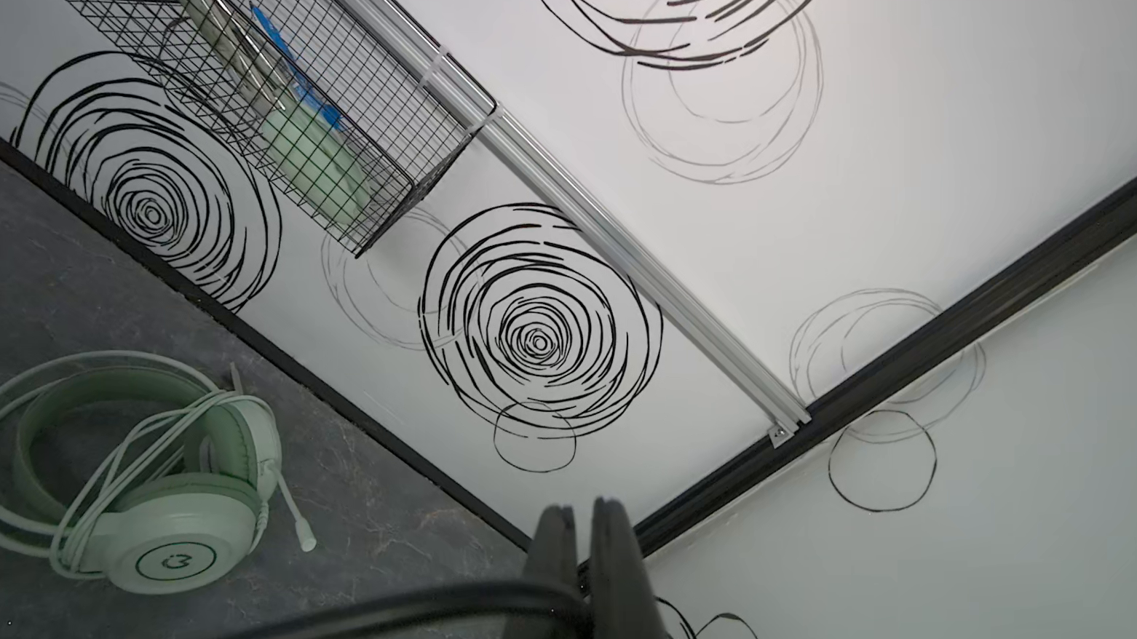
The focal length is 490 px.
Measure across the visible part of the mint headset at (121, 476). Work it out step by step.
True span ≈ 23.7 cm
Endpoints: (81, 354), (160, 593)
Apparent span = √((160 - 81)² + (593 - 354)²) = 252 px
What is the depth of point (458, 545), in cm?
64.3
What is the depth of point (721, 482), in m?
0.663
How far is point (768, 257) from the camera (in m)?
0.562
